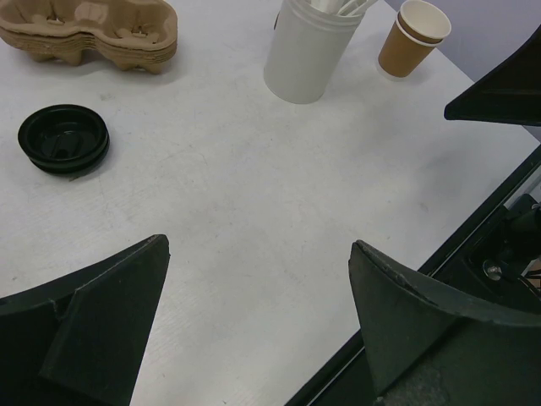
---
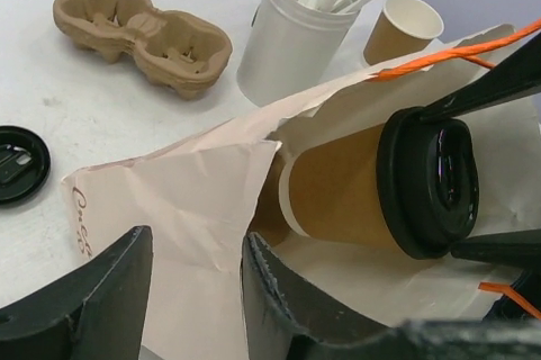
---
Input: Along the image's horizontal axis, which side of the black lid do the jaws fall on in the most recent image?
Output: right
